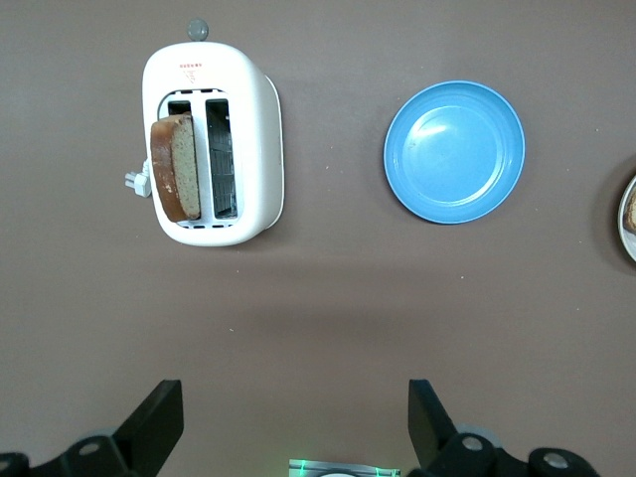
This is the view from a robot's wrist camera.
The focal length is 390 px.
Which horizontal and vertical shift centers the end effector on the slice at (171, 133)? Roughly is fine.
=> Left by 13 cm / up by 15 cm
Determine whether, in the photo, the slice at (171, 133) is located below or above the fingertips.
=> Above
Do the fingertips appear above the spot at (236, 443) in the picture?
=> Yes
